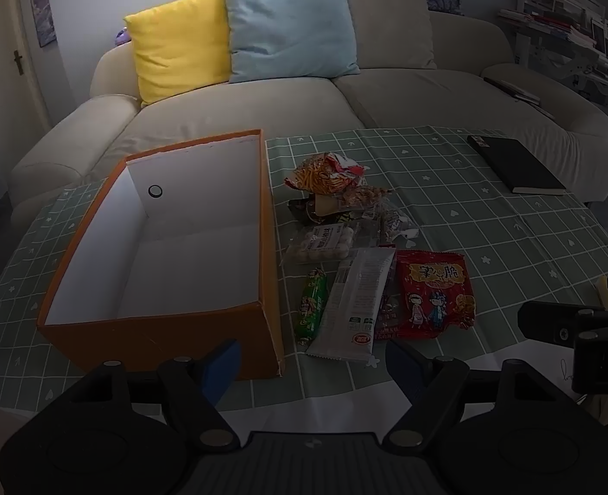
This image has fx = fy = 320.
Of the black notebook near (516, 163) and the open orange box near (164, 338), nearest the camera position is the open orange box.
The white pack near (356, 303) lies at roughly 31.4 cm from the camera.
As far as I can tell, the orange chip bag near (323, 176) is 40.4 cm from the camera.
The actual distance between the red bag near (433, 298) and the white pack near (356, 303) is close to 8.0 cm.
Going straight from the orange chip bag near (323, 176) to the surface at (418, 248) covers 15.1 cm.
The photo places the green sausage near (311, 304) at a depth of 31.8 cm.
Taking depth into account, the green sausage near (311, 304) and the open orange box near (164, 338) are 14.9 cm apart.
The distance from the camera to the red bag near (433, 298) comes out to 30.6 cm.
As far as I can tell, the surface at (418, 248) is 39.2 cm from the camera.
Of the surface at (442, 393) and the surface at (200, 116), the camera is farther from the surface at (200, 116).
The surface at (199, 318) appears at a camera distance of 20.8 cm.
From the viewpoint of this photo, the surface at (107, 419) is 5.7 cm away.
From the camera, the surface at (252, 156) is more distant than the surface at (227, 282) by 6.4 cm.
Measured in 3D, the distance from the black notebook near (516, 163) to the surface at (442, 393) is 62.7 cm.
